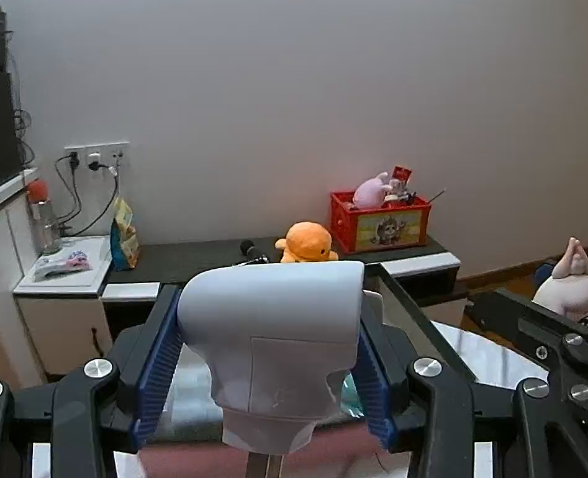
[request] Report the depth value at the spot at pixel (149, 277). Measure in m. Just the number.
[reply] 1.133
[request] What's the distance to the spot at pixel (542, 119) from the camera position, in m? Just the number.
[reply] 1.553
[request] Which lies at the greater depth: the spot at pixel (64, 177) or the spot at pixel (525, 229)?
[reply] spot at pixel (525, 229)
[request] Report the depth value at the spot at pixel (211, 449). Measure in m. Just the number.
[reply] 0.244
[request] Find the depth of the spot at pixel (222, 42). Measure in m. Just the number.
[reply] 1.138
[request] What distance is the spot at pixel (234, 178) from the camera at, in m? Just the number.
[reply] 1.334
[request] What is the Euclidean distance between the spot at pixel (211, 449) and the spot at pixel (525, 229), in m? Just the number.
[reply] 2.012
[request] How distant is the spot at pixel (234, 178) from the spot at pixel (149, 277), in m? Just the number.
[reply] 0.460
